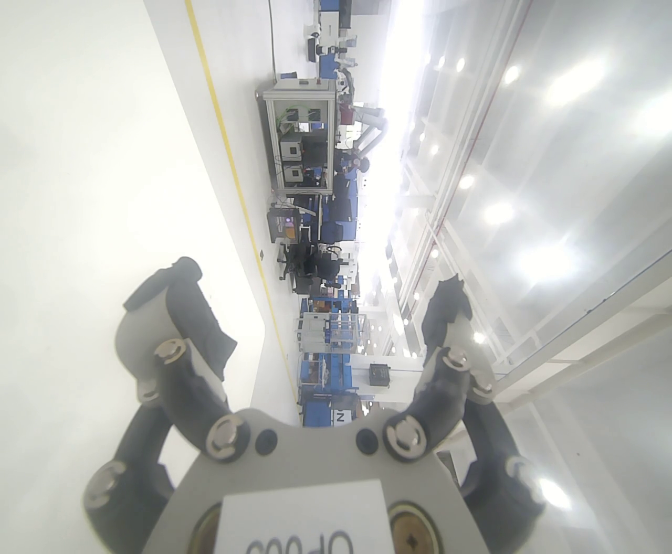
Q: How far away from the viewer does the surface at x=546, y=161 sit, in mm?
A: Estimated at 3526 millimetres.
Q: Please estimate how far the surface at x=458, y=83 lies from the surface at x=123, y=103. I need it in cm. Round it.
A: Around 687 centimetres, point to point.
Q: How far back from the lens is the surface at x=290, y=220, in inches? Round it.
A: I'd estimate 128 inches.
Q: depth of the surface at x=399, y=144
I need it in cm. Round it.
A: Looks like 591 centimetres.
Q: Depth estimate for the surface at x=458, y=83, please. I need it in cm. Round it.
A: 500 centimetres, roughly.
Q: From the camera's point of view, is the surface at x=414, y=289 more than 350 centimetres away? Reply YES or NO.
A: YES.
